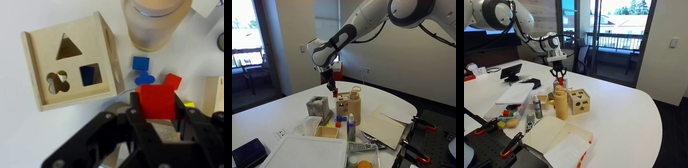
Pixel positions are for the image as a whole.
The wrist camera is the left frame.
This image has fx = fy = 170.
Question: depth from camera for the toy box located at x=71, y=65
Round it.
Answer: About 30 cm.

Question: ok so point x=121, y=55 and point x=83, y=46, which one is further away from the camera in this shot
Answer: Point x=121, y=55.

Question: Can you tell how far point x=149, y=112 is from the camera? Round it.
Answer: About 15 cm.

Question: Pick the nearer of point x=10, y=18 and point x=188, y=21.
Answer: Point x=188, y=21.

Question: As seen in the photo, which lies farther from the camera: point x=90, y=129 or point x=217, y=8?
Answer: Point x=217, y=8.

